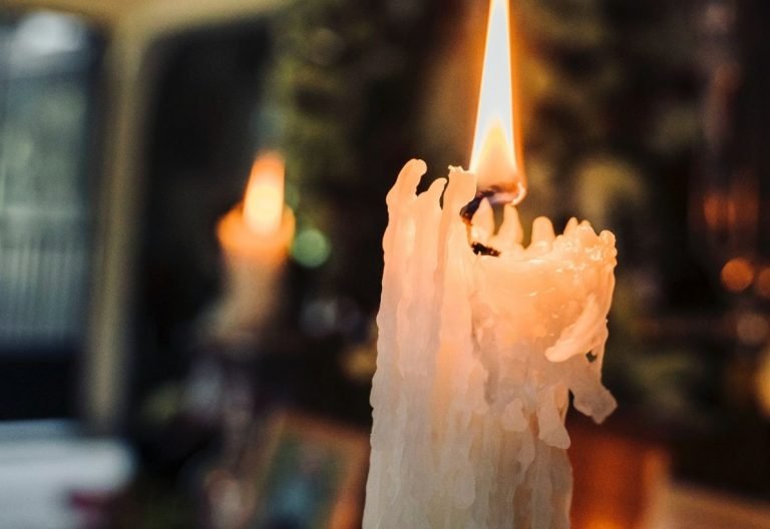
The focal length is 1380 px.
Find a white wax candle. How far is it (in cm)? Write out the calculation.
Location: (481, 362)
Edge pixels: (466, 527), (472, 175)
Size in pixels = √((472 − 466)² + (527 − 175)²) = 352 px
Physical size ≈ 5.5 cm
Distance from the camera = focal length × physical size / size in pixels = 1380 × 5.5 / 352 = 21.6 cm
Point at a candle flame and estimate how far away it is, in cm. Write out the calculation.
Location: (265, 194)
Edge pixels: (261, 232), (269, 152)
Size in pixels = √((269 − 261)² + (232 − 152)²) = 80 px
Physical size ≈ 3.1 cm
Distance from the camera = focal length × physical size / size in pixels = 1380 × 3.1 / 80 = 53.5 cm
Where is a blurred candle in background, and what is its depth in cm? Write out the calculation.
Location: (254, 252)
Edge pixels: (238, 339), (272, 152)
Size in pixels = √((272 − 238)² + (339 − 152)²) = 190 px
Physical size ≈ 7.6 cm
Distance from the camera = focal length × physical size / size in pixels = 1380 × 7.6 / 190 = 55.2 cm
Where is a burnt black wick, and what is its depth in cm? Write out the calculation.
Location: (469, 219)
Edge pixels: (478, 254), (480, 190)
Size in pixels = √((480 − 478)² + (254 − 190)²) = 64 px
Physical size ≈ 1.0 cm
Distance from the camera = focal length × physical size / size in pixels = 1380 × 1.0 / 64 = 21.6 cm
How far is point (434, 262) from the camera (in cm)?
21.8
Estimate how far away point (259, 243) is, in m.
0.545
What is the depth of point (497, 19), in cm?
23.7
